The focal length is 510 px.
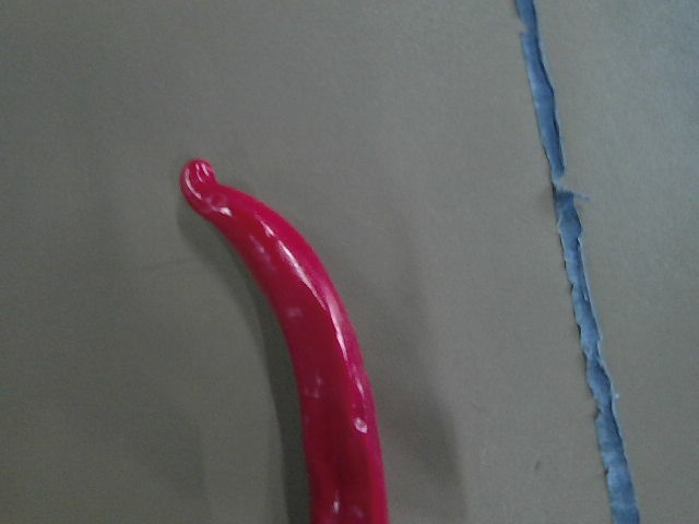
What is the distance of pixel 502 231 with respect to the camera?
181mm

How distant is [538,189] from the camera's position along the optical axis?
18.3cm

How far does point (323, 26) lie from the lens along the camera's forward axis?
0.185m

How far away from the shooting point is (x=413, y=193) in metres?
0.181

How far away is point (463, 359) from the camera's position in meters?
0.176

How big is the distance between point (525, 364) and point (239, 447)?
10.1 centimetres

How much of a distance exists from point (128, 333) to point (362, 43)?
0.430 ft

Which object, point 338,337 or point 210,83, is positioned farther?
point 210,83

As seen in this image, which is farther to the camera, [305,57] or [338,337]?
[305,57]

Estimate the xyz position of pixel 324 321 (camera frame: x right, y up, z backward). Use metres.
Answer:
(-0.008, -0.018, -0.159)

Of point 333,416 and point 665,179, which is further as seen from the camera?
point 665,179

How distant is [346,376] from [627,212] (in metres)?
0.118

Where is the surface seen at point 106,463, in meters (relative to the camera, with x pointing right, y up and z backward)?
(-0.080, -0.065, -0.166)

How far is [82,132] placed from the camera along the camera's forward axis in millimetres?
175

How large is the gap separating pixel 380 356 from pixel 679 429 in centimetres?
10.9

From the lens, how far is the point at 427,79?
18.5 cm

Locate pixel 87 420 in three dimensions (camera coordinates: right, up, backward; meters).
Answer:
(-0.086, -0.051, -0.166)

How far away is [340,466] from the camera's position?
0.520 feet

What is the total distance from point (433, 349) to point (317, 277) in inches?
1.92

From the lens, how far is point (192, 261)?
6.82 inches
